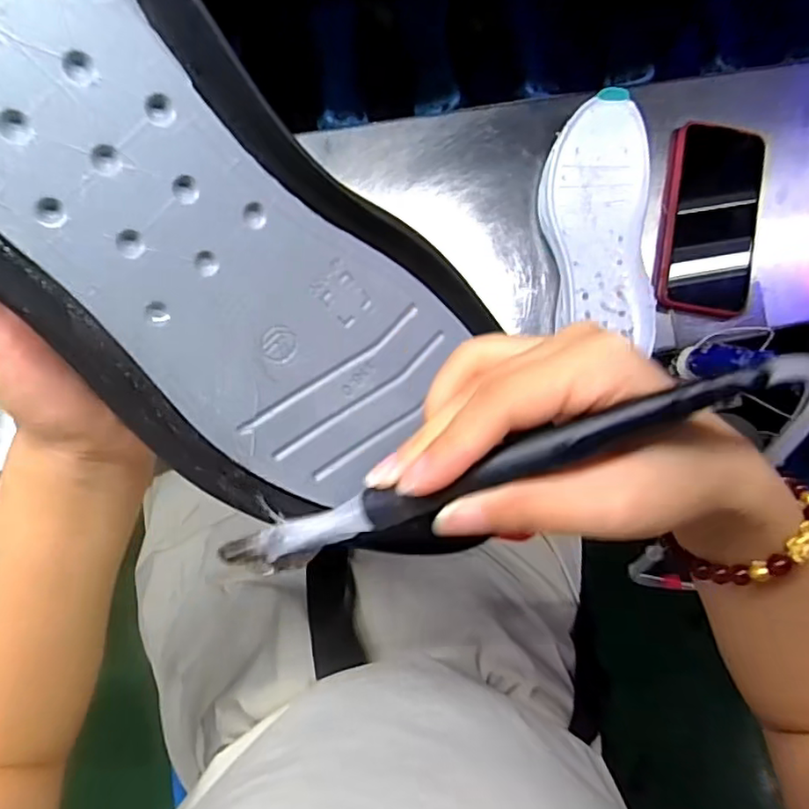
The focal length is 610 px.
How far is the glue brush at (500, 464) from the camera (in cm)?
19.0
